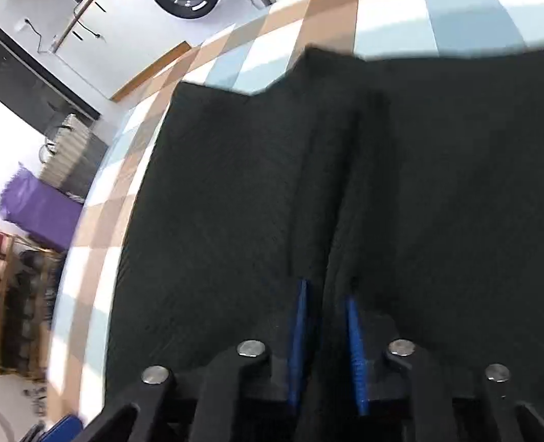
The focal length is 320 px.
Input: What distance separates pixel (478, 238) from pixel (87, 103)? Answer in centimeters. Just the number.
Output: 341.0
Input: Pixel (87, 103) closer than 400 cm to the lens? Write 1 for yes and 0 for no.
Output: 1
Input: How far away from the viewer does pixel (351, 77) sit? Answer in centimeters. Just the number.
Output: 18.1
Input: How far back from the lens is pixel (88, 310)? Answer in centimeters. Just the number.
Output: 31.4
